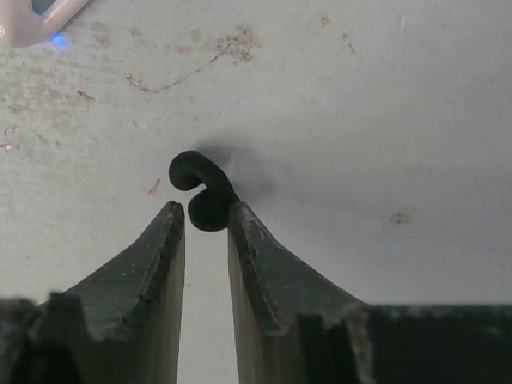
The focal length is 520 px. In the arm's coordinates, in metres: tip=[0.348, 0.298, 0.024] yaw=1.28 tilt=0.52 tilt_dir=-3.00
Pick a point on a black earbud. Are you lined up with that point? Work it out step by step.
Black earbud: at (193, 170)
Spot straight below the gripper: (209, 201)
Offset right in the image ≈ -0.005 m
Offset up in the image ≈ 0.008 m
Image right, in the arm's axes = (cos(yaw), sin(yaw)) = (cos(1.28), sin(1.28)) = (0.287, 0.958)
Image up, in the arm's axes = (-sin(yaw), cos(yaw)) = (-0.958, 0.287)
Move = offset right × image right + offset up × image up = -0.005 × (0.287, 0.958) + 0.008 × (-0.958, 0.287) = (-0.009, -0.002) m
Goal = tip + move = (0.348, 0.298) + (-0.009, -0.002) = (0.339, 0.296) m
Distance to move = √((-0.009)² + (-0.002)²) = 0.009 m
Lined up (within 0.02 m)? 0.009 < 0.02, so yes
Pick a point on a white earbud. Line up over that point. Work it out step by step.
White earbud: at (20, 26)
Spot straight below the gripper: (209, 201)
Offset right in the image ≈ -0.054 m
Offset up in the image ≈ 0.051 m
Image right, in the arm's axes = (cos(yaw), sin(yaw)) = (cos(1.28), sin(1.28)) = (0.287, 0.958)
Image up, in the arm's axes = (-sin(yaw), cos(yaw)) = (-0.958, 0.287)
Move = offset right × image right + offset up × image up = -0.054 × (0.287, 0.958) + 0.051 × (-0.958, 0.287) = (-0.064, -0.037) m
Goal = tip + move = (0.348, 0.298) + (-0.064, -0.037) = (0.284, 0.261) m
Distance to move = √((-0.064)² + (-0.037)²) = 0.074 m
Already lined up (within 0.02 m)? 0.074 ≥ 0.02, so no
